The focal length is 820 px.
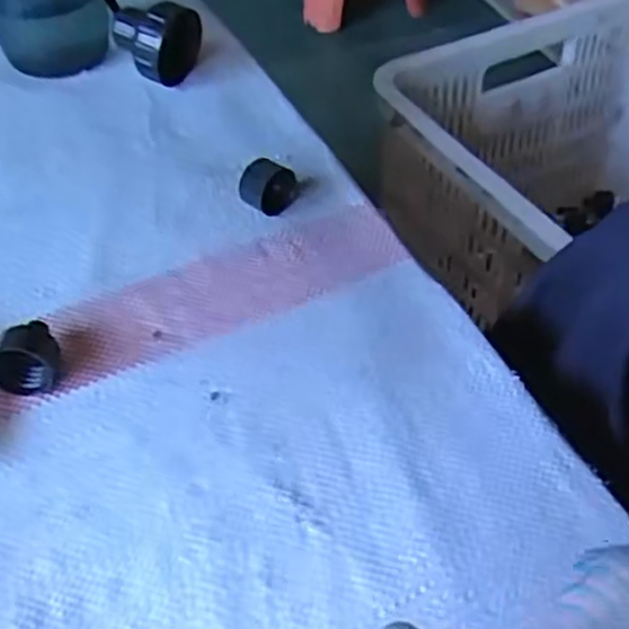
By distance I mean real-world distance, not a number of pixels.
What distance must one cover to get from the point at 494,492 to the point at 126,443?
17.2 cm

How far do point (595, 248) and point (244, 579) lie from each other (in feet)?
0.796

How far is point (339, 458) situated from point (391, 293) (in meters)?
0.116

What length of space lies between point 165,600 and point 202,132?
0.344 metres

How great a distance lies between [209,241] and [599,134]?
2.544 feet

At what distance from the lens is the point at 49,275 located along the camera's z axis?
47.7 centimetres

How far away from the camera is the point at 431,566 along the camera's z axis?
13.60 inches

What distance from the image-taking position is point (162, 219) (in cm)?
51.7

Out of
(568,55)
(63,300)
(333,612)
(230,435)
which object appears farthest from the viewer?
(568,55)

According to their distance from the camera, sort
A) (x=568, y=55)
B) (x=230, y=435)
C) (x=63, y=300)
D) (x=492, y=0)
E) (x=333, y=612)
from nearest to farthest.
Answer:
1. (x=333, y=612)
2. (x=230, y=435)
3. (x=63, y=300)
4. (x=568, y=55)
5. (x=492, y=0)

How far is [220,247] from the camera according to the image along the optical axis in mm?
490

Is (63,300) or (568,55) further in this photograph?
(568,55)

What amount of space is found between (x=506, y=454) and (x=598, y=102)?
0.815 meters

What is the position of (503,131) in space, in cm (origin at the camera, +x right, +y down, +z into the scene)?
(22.9, -22.2, 99.1)

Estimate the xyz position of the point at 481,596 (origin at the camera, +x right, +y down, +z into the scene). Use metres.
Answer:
(0.068, 0.114, 0.336)

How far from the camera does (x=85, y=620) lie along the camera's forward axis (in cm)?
33.7

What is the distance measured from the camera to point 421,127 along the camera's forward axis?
78.2 cm

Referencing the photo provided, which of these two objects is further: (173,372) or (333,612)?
(173,372)

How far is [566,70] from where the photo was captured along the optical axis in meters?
1.014

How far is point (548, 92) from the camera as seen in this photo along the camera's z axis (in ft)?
3.331

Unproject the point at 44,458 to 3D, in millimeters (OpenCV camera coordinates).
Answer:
(-127, 68, 389)

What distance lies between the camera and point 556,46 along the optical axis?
97.6 centimetres

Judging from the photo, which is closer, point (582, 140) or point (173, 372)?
point (173, 372)
